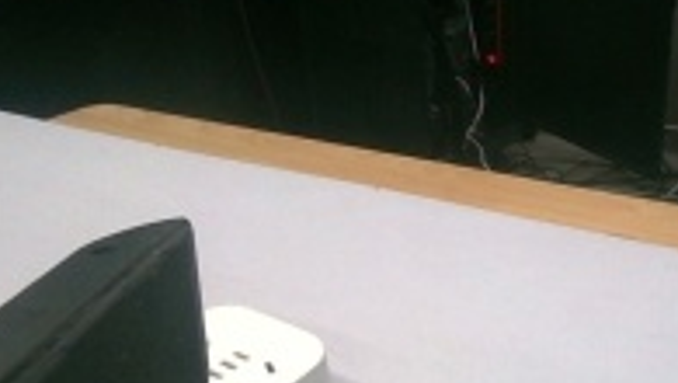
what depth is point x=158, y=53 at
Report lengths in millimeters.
About 1630 mm
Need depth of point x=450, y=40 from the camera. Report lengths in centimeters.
About 211.2 cm
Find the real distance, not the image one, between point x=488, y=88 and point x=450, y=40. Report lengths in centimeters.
About 29.1 cm
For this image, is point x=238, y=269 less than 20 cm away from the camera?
No
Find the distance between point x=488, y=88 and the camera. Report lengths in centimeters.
About 233.5 cm
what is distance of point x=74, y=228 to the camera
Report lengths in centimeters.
About 47.9 cm
